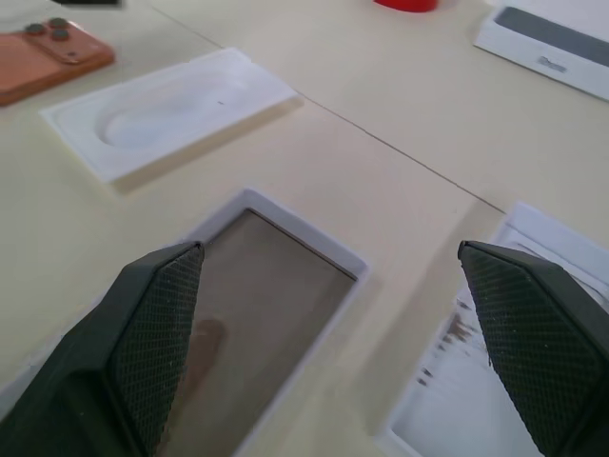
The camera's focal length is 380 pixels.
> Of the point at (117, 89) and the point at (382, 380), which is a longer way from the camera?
the point at (117, 89)
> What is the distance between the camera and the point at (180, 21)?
about 36.0 cm
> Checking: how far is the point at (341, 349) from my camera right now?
about 17.8 cm
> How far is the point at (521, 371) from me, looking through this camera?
about 7.4 cm
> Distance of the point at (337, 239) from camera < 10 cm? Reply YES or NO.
NO
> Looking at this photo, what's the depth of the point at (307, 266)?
about 20.8 cm
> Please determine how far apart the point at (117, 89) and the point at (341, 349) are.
about 24.9 cm
